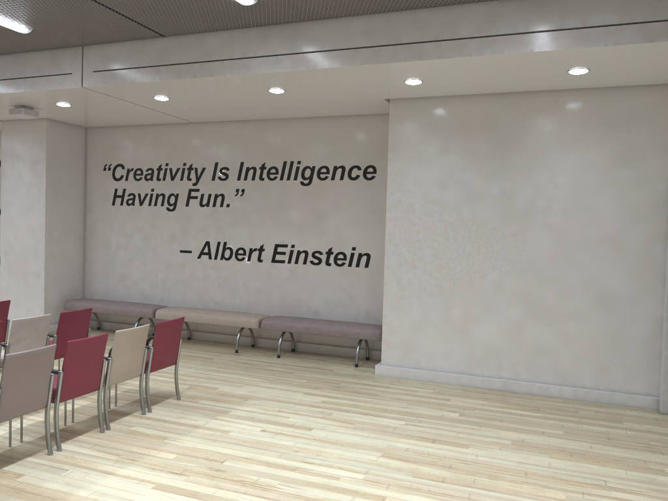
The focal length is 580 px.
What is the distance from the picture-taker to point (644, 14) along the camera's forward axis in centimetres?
491

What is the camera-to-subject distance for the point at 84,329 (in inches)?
253

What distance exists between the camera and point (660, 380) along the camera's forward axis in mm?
6187

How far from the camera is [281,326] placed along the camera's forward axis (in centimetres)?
822

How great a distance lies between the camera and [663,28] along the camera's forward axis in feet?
16.0

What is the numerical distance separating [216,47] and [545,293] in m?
4.66

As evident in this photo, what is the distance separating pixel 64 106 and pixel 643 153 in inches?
295

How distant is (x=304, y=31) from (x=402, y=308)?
3.47 m

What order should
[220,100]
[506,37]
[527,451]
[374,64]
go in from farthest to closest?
[220,100] > [374,64] > [506,37] > [527,451]

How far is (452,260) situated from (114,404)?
4123 mm

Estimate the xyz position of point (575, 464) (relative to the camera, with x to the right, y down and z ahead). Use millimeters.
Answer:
(1948, 1728, 4676)

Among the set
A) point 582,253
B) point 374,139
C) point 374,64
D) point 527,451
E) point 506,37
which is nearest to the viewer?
point 527,451

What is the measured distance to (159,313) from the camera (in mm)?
8973

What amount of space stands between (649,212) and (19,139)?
368 inches

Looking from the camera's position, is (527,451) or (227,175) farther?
(227,175)

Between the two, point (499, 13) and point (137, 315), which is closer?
point (499, 13)

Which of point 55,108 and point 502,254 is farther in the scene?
point 55,108

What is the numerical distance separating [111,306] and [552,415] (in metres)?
6.79

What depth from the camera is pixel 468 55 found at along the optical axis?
5.44m

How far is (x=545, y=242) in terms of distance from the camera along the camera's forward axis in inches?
263

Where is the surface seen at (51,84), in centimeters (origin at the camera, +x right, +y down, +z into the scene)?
(-356, -210, 729)

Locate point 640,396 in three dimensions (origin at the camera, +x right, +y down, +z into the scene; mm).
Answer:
(3339, 1583, 6306)

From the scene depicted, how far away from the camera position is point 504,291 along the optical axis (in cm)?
685
